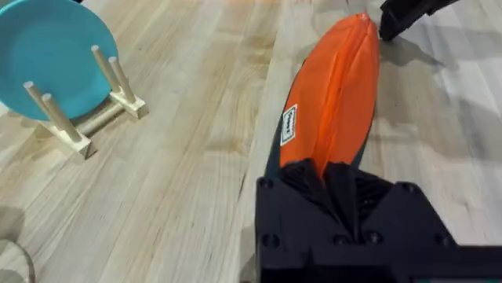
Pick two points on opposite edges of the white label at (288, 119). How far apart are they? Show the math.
True span ~ 2.9 cm
Edges: (287, 141), (290, 107)
Span in the image = sqrt((290 - 287)**2 + (141 - 107)**2) = 34 px
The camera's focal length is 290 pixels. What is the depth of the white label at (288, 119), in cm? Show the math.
Depth = focal length * true span / span in the image = 290 * 2.9 / 34 = 24.7 cm
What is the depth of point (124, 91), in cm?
29.5
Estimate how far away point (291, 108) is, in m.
0.237
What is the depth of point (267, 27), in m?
0.428
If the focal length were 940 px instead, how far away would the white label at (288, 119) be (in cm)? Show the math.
Depth = focal length * true span / span in the image = 940 * 2.9 / 34 = 80.2 cm
